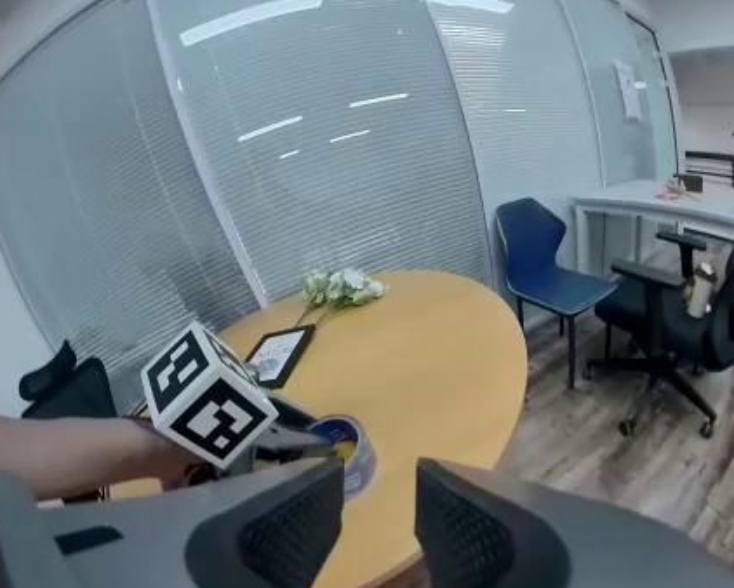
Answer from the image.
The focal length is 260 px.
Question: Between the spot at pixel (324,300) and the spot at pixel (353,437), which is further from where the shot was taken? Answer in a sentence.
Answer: From the camera's viewpoint, the farther of the spot at pixel (353,437) and the spot at pixel (324,300) is the spot at pixel (324,300).

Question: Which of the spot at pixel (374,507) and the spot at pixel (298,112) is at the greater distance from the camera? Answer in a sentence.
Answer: Of the spot at pixel (374,507) and the spot at pixel (298,112), the one with the larger depth is the spot at pixel (298,112).

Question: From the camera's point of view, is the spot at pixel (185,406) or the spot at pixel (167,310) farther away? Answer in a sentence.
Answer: Of the spot at pixel (167,310) and the spot at pixel (185,406), the one farther from the camera is the spot at pixel (167,310).

